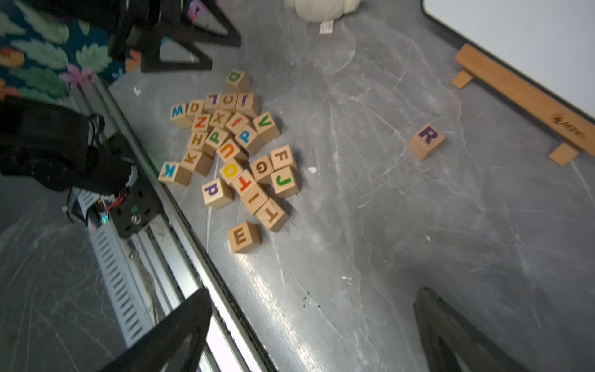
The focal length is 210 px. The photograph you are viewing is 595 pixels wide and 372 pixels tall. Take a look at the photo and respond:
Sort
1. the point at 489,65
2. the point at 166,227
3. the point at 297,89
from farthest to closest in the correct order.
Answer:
1. the point at 297,89
2. the point at 166,227
3. the point at 489,65

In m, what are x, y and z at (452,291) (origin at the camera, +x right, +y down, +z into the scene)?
(0.167, 0.118, 0.240)

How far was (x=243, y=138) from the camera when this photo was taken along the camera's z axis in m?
0.32

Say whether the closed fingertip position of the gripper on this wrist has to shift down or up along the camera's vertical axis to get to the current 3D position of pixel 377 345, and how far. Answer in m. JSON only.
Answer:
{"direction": "down", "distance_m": 0.122}

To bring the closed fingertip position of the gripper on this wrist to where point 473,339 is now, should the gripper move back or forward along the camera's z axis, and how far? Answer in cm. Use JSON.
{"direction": "back", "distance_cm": 2.9}

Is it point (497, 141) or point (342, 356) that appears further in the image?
point (497, 141)

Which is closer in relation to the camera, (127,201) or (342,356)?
(342,356)

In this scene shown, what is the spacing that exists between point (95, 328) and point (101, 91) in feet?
1.46

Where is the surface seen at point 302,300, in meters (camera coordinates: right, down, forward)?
(-0.005, 0.140, 0.262)

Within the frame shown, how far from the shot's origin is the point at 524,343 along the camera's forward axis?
0.705ft

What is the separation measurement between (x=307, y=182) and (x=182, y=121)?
25.0cm

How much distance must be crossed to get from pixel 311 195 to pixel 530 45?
1.010 ft

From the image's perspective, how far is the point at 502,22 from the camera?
0.25 meters

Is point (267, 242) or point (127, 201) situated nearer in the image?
point (267, 242)

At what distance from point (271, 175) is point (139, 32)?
7.28 inches

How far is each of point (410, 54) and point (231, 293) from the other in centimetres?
45.3

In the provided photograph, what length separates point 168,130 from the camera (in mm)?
394

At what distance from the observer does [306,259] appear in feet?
0.91

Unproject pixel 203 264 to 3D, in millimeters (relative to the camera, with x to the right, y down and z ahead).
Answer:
(-149, 112, 301)

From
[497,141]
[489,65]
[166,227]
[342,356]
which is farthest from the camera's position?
[166,227]

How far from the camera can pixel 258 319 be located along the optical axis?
0.26 metres

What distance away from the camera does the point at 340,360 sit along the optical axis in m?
0.24

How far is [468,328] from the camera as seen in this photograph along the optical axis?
7.0cm

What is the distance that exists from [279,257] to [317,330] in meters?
0.09

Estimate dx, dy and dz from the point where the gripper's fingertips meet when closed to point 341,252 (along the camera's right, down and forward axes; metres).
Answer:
(0.046, 0.036, 0.178)

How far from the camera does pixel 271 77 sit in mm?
394

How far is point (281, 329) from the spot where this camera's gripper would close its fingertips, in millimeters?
203
